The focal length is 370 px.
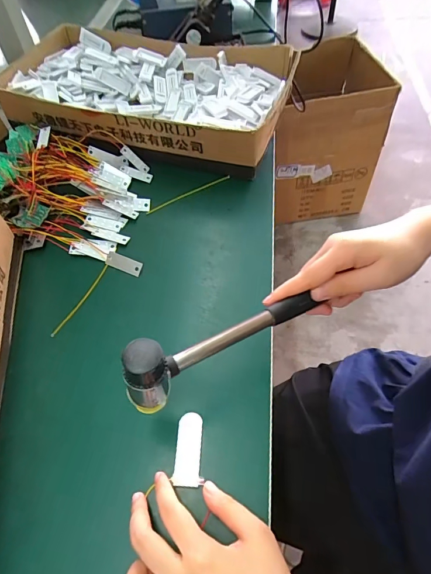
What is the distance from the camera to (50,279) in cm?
42.9

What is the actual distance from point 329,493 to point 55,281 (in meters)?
0.398

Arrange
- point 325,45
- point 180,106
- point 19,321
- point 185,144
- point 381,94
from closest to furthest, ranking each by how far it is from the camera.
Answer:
1. point 19,321
2. point 185,144
3. point 180,106
4. point 381,94
5. point 325,45

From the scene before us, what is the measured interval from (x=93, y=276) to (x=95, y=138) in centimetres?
22.7

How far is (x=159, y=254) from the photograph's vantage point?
1.447 feet

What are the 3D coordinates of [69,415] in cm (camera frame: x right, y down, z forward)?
(-13.4, 11.8, 33.8)

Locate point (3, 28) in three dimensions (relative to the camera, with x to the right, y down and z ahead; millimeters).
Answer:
(-327, -398, 566)

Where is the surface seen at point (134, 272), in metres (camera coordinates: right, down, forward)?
(-0.093, -0.017, 0.427)

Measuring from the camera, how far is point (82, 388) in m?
0.349

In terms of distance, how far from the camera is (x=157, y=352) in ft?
0.775

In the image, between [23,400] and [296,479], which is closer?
[23,400]

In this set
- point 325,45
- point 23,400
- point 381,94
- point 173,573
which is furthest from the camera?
point 325,45

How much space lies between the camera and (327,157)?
1.264 meters

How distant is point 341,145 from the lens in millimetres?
1226

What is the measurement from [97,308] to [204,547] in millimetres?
249

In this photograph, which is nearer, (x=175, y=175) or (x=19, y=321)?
(x=19, y=321)

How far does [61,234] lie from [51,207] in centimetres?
4.5

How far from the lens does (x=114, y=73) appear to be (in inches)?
23.83

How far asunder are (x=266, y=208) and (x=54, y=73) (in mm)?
421

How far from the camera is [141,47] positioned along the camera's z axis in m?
0.621

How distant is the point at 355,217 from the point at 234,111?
3.957 feet

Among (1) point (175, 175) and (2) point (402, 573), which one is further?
(1) point (175, 175)

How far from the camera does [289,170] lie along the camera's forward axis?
1298 millimetres
